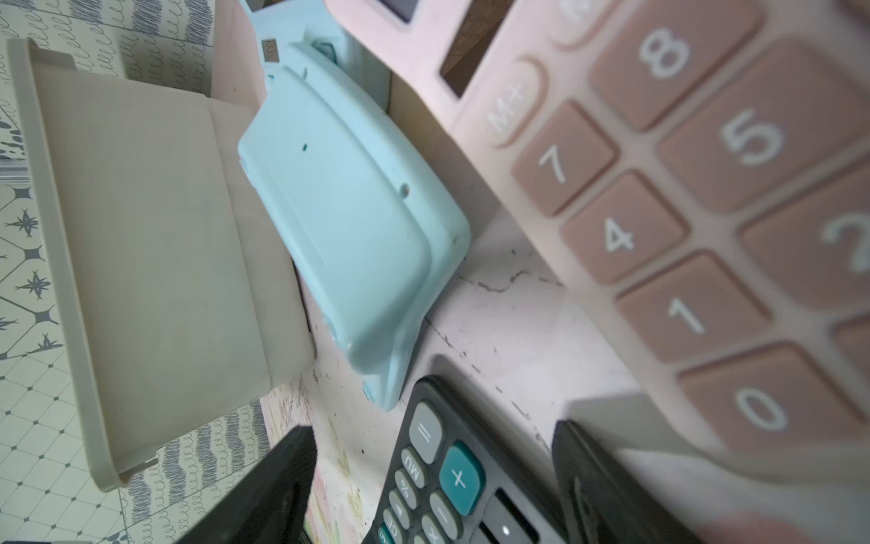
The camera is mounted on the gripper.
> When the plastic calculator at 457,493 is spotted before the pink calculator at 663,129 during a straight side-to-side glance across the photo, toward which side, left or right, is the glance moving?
Right
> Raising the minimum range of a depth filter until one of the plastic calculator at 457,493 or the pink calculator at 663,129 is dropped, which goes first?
The pink calculator
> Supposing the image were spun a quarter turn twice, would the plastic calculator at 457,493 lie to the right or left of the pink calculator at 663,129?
Right
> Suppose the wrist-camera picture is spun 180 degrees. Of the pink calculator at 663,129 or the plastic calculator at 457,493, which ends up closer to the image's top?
The plastic calculator
